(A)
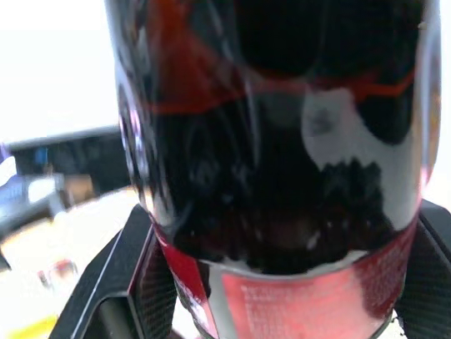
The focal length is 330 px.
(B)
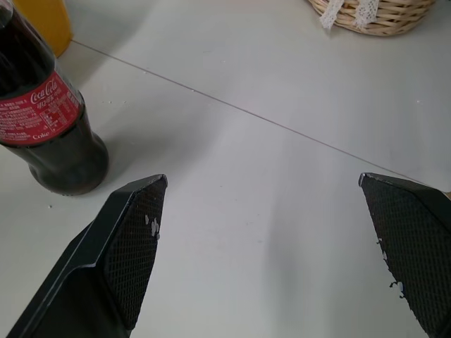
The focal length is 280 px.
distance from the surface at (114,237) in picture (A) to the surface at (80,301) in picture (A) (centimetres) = 1.4
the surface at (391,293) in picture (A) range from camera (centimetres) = 6.5
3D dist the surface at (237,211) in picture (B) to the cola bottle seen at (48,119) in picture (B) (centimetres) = 15.5
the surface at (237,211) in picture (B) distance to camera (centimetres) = 24.1
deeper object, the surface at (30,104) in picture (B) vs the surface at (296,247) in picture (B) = surface at (296,247) in picture (B)
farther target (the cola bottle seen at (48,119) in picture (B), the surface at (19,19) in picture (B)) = cola bottle seen at (48,119) in picture (B)
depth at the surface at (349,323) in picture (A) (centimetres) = 6.1
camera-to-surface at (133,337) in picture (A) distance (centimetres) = 6.1
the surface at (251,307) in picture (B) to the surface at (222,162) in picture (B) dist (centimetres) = 12.5
